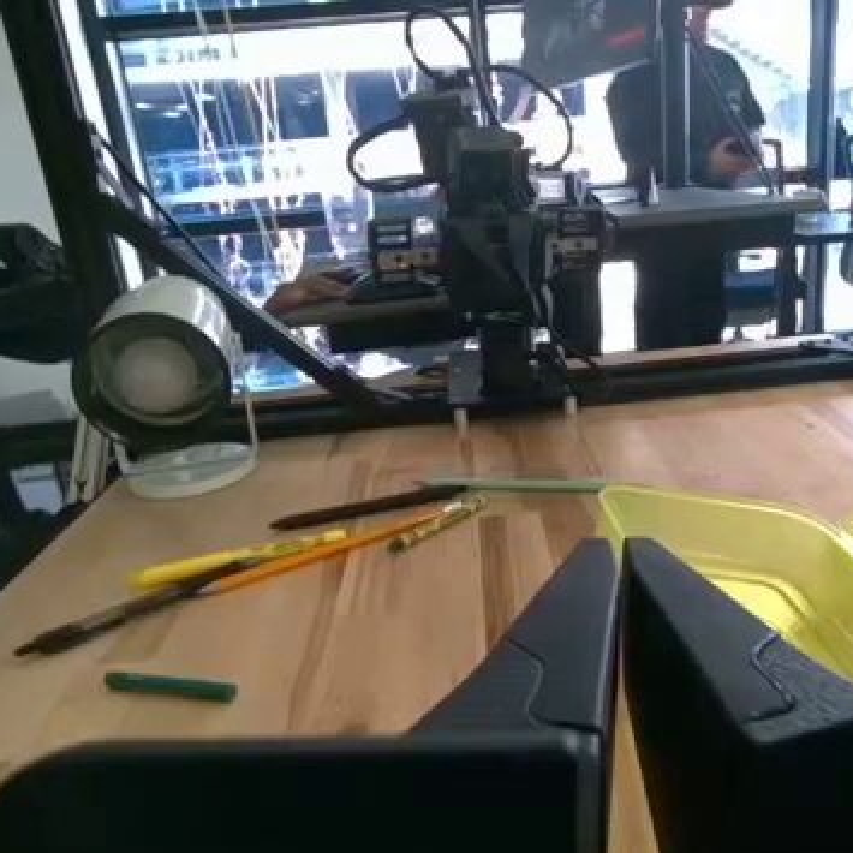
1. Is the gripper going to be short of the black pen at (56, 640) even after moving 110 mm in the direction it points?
Yep
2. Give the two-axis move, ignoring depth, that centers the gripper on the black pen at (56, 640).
Left: 288 mm / down: 207 mm
